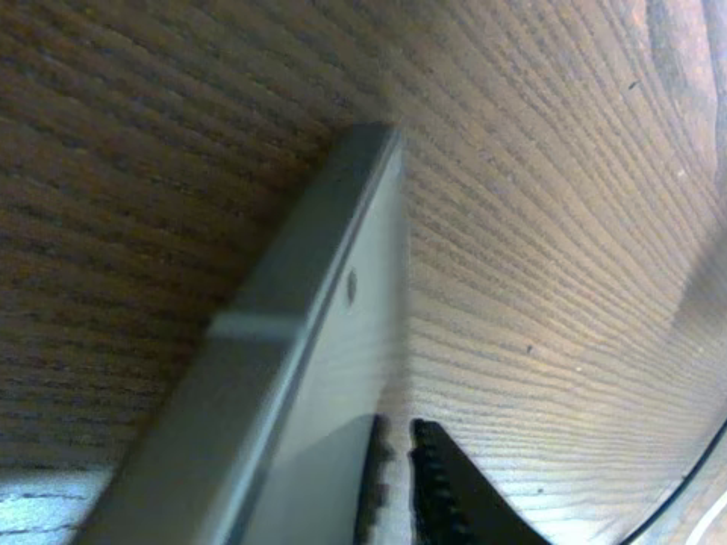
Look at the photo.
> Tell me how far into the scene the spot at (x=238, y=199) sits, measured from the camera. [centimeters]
Roughly 7.3 centimeters from the viewpoint.
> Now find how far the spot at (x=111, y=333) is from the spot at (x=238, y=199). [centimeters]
My estimate is 2.7 centimeters.
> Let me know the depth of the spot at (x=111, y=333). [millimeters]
It's about 70 millimeters away.
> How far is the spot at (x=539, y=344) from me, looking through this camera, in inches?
6.0 inches or so.
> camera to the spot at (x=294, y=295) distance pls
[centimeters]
7.2 centimeters or so.
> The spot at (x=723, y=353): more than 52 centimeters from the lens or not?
No.
